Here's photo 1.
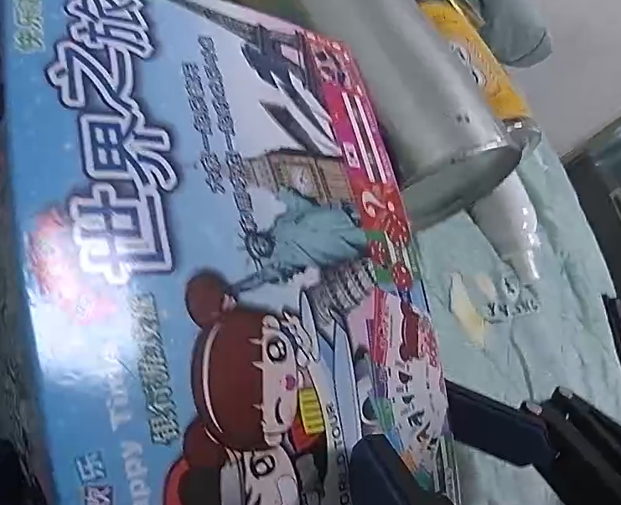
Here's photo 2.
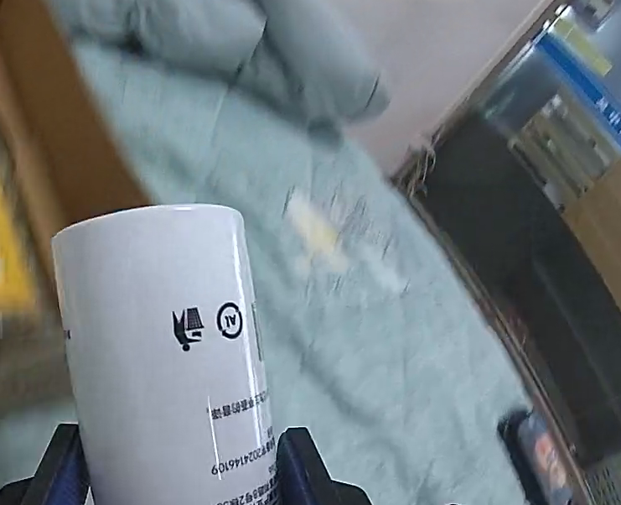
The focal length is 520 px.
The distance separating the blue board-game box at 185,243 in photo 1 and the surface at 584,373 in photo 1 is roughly 43.9 cm.
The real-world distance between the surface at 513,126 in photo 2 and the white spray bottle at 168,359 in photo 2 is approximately 290.6 cm.
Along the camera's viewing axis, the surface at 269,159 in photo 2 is 55.5 cm out.
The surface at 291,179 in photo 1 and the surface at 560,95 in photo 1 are 257.1 cm apart.
